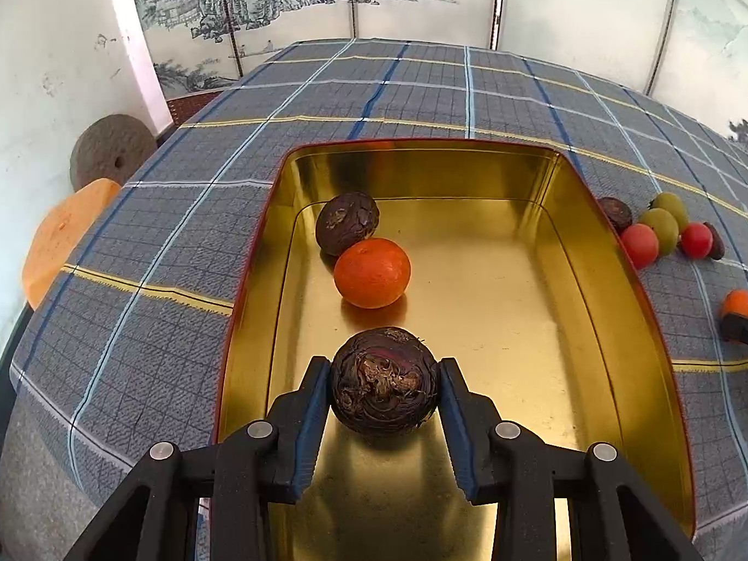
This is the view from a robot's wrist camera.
estimated depth of the fruit at pixel [372, 274] (centimeters): 15.4
the fruit at pixel [372, 274] width (real) (centimeters): 3.6
the grey round stone at pixel [114, 146] depth estimate (centimeters): 101.1
